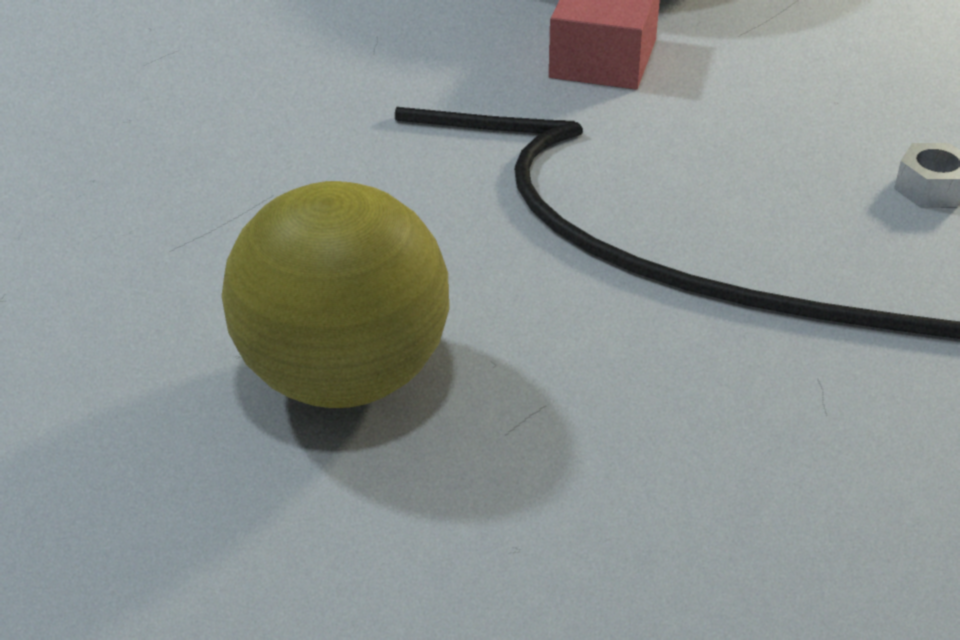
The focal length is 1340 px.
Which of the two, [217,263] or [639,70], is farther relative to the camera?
[639,70]

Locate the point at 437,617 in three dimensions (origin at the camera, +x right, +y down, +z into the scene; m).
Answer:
(-0.012, 0.085, 0.381)

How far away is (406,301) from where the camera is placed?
1.333 ft

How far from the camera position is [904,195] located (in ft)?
1.754

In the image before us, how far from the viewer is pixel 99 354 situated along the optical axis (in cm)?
46.8

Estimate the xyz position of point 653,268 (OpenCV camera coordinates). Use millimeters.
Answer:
(64, -19, 492)

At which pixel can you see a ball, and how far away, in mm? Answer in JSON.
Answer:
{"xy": [335, 294], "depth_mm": 397}

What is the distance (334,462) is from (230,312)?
0.191ft

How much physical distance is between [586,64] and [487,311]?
165 millimetres

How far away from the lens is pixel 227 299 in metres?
0.417

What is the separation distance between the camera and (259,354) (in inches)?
16.19

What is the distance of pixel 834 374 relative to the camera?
45.6 centimetres

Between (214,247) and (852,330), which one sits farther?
(214,247)

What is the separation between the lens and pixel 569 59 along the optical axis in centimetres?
59.8

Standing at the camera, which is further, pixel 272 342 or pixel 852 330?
pixel 852 330

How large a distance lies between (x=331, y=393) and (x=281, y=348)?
0.022 m

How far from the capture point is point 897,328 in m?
0.470

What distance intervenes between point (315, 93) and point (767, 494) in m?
0.291
